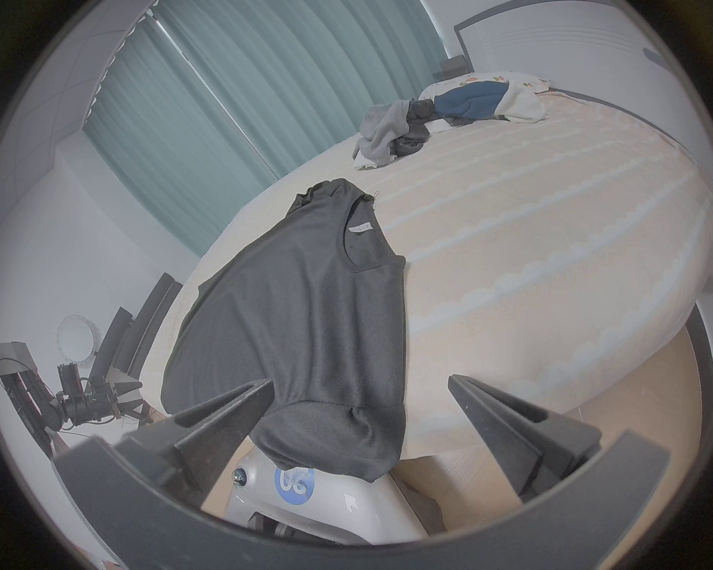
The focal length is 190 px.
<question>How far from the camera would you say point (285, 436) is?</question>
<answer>14.8 centimetres</answer>
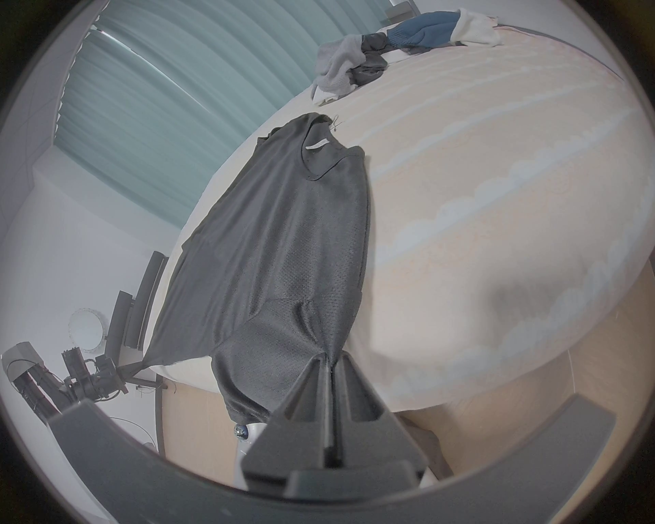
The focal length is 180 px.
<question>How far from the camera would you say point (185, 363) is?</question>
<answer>20.6 centimetres</answer>
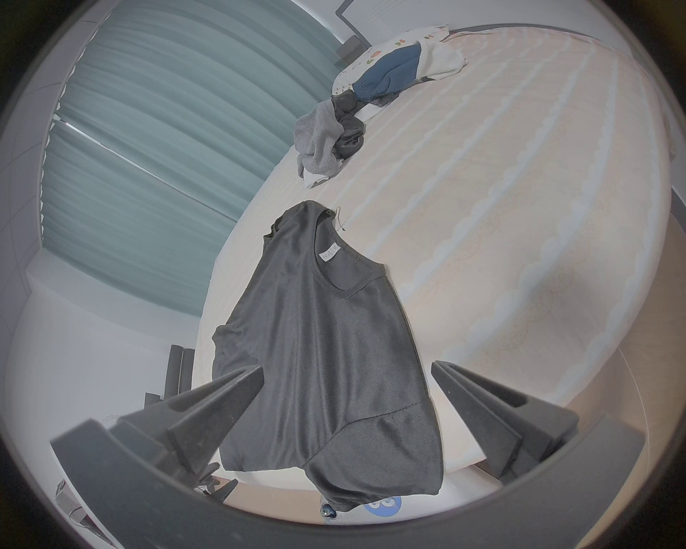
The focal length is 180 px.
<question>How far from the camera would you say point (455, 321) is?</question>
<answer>13.5 centimetres</answer>
